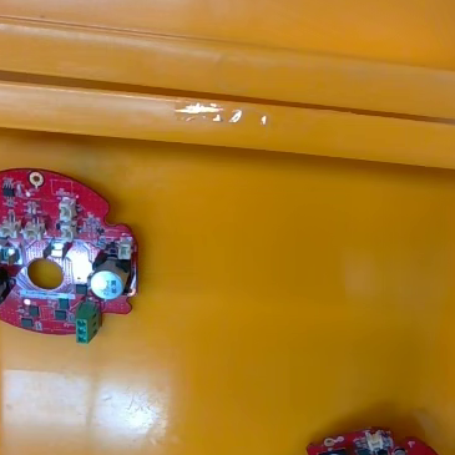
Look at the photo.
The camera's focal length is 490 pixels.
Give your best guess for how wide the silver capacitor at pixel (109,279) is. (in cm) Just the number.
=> 1.5
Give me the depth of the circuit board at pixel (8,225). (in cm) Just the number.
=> 22.9
